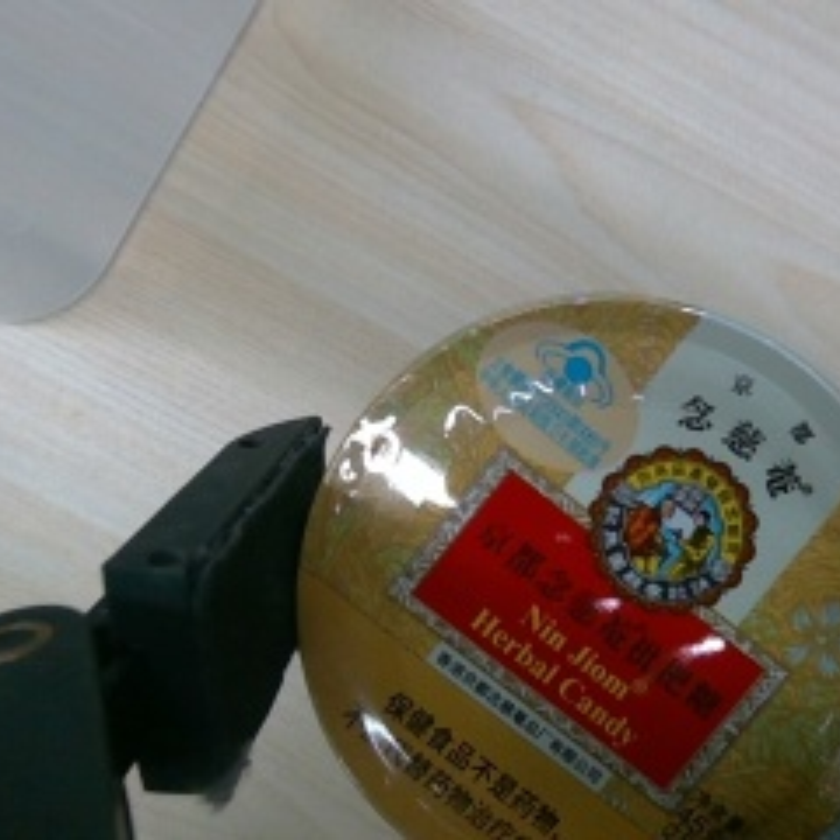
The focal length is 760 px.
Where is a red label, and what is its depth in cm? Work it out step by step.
Location: (628, 663)
Opposite edges: (462, 533), (713, 730)
Span in pixels = √((713 − 462)² + (730 − 533)²) = 319 px
True span ≈ 3.0 cm
Distance = focal length × true span ÷ span in pixels = 760 × 3.0 ÷ 319 = 7.1 cm
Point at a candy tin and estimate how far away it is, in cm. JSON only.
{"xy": [610, 579], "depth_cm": 7.1}
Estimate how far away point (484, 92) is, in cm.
20.2
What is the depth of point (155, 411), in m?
0.198
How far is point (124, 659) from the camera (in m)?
0.063
